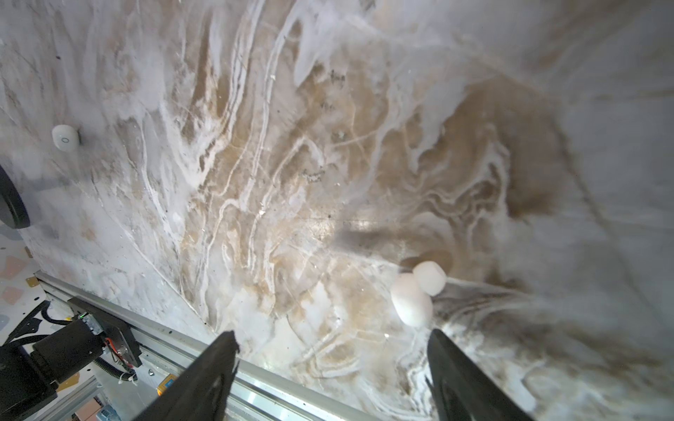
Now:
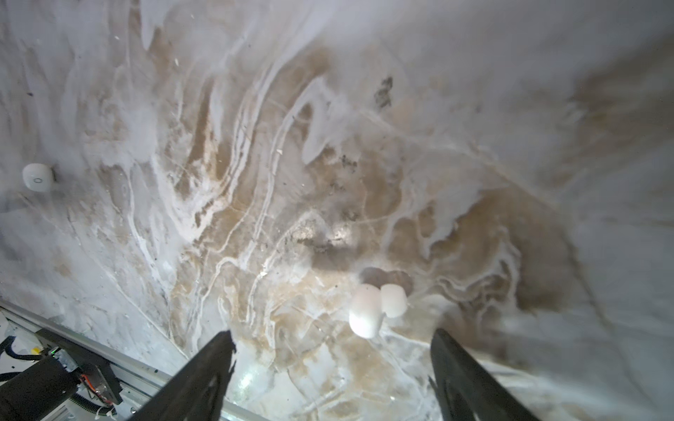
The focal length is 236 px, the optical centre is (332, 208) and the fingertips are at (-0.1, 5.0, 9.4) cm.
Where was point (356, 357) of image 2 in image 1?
[350, 293]
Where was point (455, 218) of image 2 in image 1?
[442, 122]
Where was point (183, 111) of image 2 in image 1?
[186, 50]
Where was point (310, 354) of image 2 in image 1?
[307, 295]
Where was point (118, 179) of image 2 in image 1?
[132, 132]
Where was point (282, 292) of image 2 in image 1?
[280, 230]
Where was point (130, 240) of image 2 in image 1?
[144, 195]
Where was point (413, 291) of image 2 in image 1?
[402, 211]
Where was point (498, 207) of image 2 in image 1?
[485, 103]
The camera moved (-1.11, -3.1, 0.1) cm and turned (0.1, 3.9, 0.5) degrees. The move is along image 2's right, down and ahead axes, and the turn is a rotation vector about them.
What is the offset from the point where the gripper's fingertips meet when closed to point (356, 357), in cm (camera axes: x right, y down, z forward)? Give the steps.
Match in image 1: (350, 293)
Lens distortion: small
Without the rotation = (350, 293) rotated by (-0.1, -3.9, -0.5) degrees = (335, 293)
Shift in y = 293 - 357 = -64 px
Pixels from centre = 293 - 208 = 85 px
Depth = (focal length * move down - pixels from centre * move ahead) / shift = (236 * (-3.1) - 85 * 0.1) / (-64) = (-731.6 - 8.5) / (-64) = -740.1 / (-64) = 11.6 cm
Right of the camera: about 1.2 cm
Down from the camera: about 6.9 cm
From the fingertips = (right, down, depth) - fingertips = (1.2, 6.9, 11.6) - (-0.1, 5.0, 9.4) = (1.3, 1.9, 2.2) cm
Would the fingertips close on that exact spot? no
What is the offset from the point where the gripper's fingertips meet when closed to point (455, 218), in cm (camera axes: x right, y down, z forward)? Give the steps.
Match in image 1: (442, 122)
Lens distortion: small
Without the rotation = (442, 122) rotated by (-0.1, -3.9, -0.5) degrees = (422, 124)
Shift in y = 124 - 218 = -94 px
Pixels from centre = 124 - 208 = -84 px
Depth = (focal length * move down - pixels from centre * move ahead) / shift = (236 * (-3.1) - (-84) * 0.1) / (-94) = (-731.6 - (-8.4)) / (-94) = -723.2 / (-94) = 7.7 cm
Right of the camera = (x - centre x) * depth / focal length = (455 - 332) * 7.7 / 236 = 4.0 cm
Down from the camera = (y - centre y) * depth / focal length = (218 - 208) * 7.7 / 236 = 0.3 cm
From the fingertips = (right, down, depth) - fingertips = (4.0, 0.3, 7.7) - (-0.1, 5.0, 9.4) = (4.1, -4.7, -1.7) cm
Would the fingertips close on that exact spot? no
